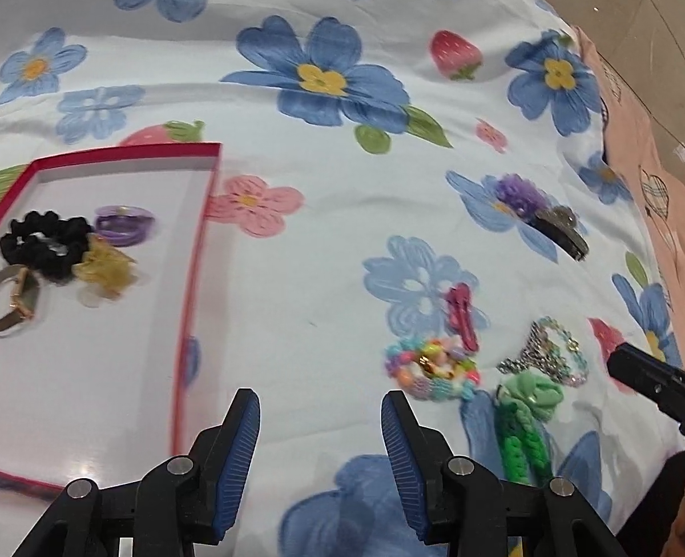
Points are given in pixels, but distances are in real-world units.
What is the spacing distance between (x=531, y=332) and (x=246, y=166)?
30.4 cm

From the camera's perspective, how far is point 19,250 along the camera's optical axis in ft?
0.596

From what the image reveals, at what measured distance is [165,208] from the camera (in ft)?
0.860

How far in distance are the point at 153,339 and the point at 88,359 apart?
45 mm

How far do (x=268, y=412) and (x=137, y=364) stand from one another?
8.2cm

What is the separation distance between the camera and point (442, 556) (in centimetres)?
13.6

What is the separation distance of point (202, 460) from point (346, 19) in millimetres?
614

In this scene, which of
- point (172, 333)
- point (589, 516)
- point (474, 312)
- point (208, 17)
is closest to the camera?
point (589, 516)

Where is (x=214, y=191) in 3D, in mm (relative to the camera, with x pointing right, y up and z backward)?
(-109, 77, -284)

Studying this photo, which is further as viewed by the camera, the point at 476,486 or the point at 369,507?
the point at 369,507

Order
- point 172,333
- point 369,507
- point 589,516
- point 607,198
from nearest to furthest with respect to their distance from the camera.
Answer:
1. point 589,516
2. point 369,507
3. point 172,333
4. point 607,198

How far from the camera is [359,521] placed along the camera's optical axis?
133mm

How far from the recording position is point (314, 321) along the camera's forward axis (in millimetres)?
227

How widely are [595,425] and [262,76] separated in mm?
557

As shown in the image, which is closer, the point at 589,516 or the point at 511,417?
the point at 589,516

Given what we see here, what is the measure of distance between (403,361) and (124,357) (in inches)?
6.89

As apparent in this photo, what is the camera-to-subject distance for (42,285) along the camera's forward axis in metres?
0.187

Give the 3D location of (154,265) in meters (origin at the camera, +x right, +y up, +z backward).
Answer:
(-0.131, 0.011, -0.223)

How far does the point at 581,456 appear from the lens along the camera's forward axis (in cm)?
19.0

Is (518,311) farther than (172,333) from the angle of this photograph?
Yes

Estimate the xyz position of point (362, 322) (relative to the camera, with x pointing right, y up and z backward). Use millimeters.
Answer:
(14, -30, -237)

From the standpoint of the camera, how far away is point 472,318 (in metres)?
0.270

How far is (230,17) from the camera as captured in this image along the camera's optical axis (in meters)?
0.389
